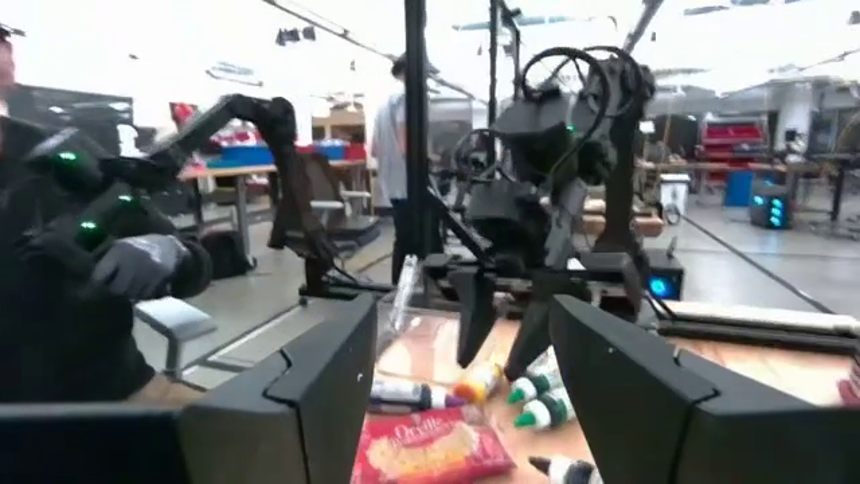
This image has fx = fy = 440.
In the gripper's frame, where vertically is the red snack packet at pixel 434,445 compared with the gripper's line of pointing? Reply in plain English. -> It's 29.5cm down.
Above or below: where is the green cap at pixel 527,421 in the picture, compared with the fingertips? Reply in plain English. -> In the picture, the green cap at pixel 527,421 is below the fingertips.
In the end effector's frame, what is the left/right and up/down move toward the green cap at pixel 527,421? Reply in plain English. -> It's 9.7cm right and 29.5cm down.
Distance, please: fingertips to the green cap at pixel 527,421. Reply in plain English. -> That's about 41.6cm.
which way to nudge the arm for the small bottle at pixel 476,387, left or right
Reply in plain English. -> Right, I think.
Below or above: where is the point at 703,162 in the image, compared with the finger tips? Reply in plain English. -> The point at 703,162 appears above the finger tips in the image.
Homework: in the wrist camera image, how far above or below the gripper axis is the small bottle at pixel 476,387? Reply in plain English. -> I'd say 29.3cm down.
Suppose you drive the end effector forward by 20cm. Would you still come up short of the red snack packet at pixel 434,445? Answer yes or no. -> Yes
